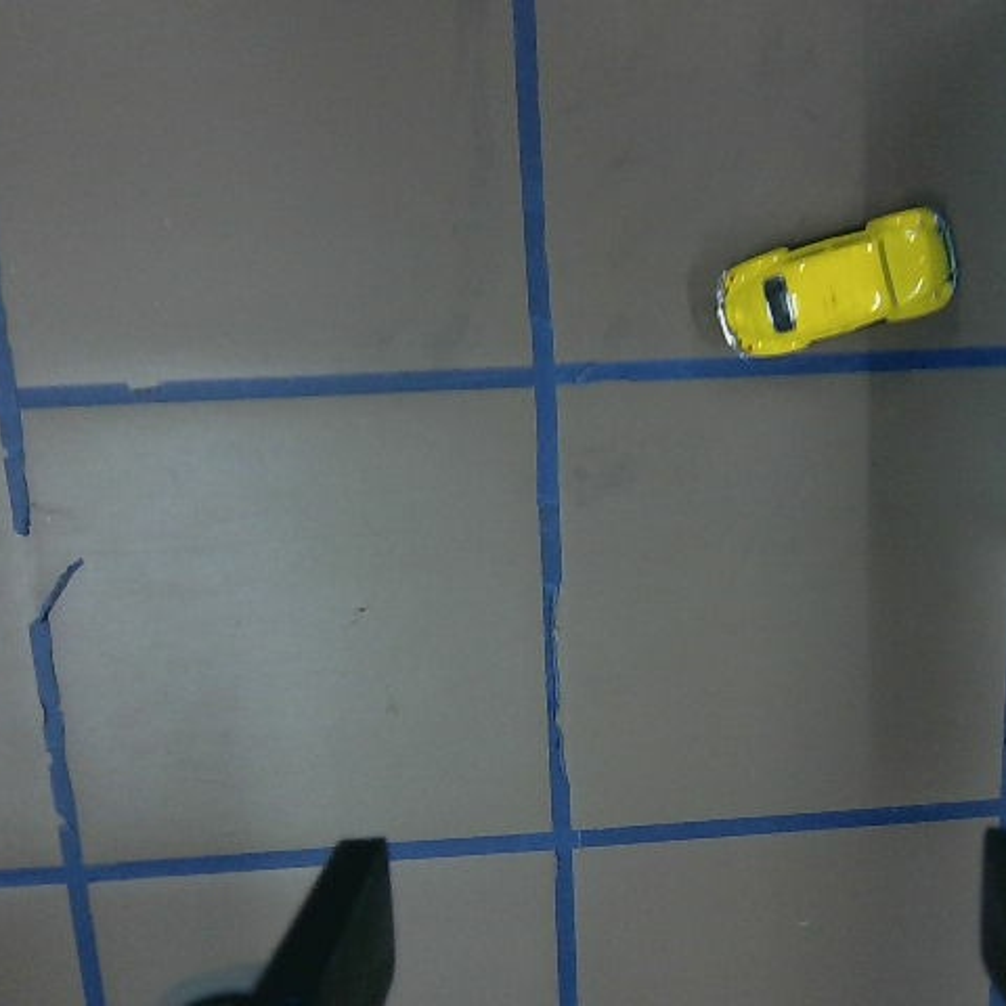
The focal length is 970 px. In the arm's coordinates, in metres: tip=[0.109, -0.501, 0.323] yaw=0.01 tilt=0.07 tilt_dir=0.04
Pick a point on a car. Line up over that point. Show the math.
Car: pixel (793, 298)
Spot straight below the gripper: (585, 550)
Gap right in the picture ≈ 0.096 m
Gap up in the picture ≈ 0.117 m
Picture right, in the arm's axes = (cos(yaw), sin(yaw)) = (cos(0.01), sin(0.01)) = (1.000, 0.010)
Picture up, in the arm's axes = (-sin(yaw), cos(yaw)) = (-0.010, 1.000)
Move = gap right * picture right + gap up * picture up = 0.096 * (1.000, 0.010) + 0.117 * (-0.010, 1.000) = (0.095, 0.118) m
New position = tip + move = (0.109, -0.501) + (0.095, 0.118) = (0.204, -0.383) m
Length of the move = sqrt(0.095^2 + 0.118^2) = 0.151 m
Lined up before moving (within 0.02 m)? 0.151 >= 0.02, so no
